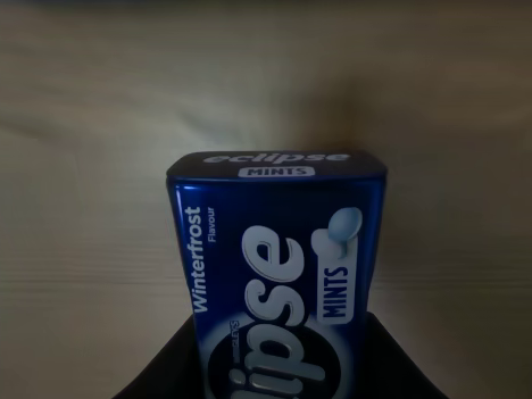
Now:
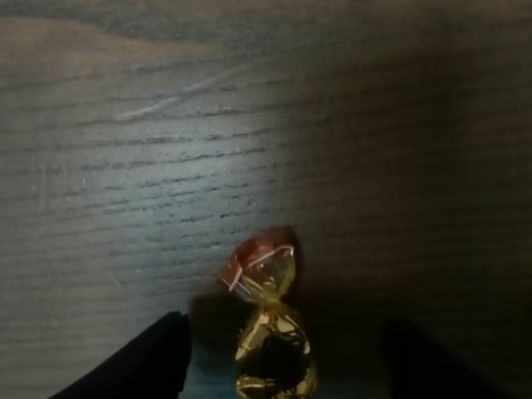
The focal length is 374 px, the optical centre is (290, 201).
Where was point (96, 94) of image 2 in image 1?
out of view
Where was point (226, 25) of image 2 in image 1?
out of view
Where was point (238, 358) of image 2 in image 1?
on the gripper
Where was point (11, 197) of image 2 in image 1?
[484, 198]
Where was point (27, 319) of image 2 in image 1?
[478, 264]
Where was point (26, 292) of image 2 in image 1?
[481, 249]
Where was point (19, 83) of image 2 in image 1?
[500, 140]
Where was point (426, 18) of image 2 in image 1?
out of view
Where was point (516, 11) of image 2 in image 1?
out of view
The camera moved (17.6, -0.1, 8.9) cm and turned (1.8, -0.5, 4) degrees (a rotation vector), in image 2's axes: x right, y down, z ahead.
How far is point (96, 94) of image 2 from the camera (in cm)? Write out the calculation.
Match in image 1: out of view, so can't triangulate
Depth ~ 9.6 cm
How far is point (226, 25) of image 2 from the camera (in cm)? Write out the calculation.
Match in image 1: out of view, so can't triangulate
Depth ~ 9.3 cm
